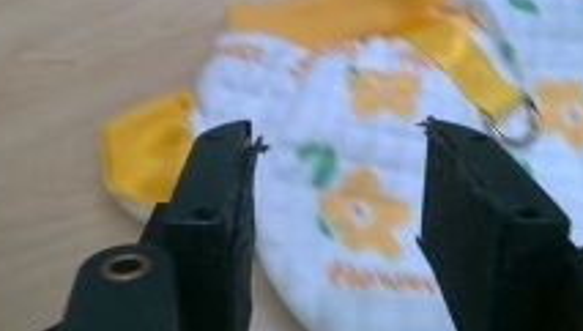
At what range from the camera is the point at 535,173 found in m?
0.203

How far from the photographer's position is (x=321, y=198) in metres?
0.183

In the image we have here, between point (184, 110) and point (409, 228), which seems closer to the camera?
point (409, 228)

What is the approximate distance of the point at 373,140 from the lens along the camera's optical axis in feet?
0.628

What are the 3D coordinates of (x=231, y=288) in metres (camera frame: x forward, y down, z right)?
(0.076, 0.016, -0.008)

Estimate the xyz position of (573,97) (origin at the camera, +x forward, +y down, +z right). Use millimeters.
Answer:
(221, -26, 105)

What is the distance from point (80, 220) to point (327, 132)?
0.282 ft

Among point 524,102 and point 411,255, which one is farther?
point 524,102

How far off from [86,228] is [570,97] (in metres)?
0.179

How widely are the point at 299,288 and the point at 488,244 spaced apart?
98mm

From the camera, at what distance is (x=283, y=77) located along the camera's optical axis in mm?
204

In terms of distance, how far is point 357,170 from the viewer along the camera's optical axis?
188mm

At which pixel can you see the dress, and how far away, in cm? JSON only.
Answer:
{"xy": [578, 149], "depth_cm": 21.0}

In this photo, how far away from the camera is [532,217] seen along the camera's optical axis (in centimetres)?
7.5

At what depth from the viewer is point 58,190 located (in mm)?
200

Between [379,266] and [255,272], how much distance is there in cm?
3.9

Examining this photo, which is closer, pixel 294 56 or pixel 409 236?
pixel 409 236

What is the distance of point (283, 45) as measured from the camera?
0.214 meters
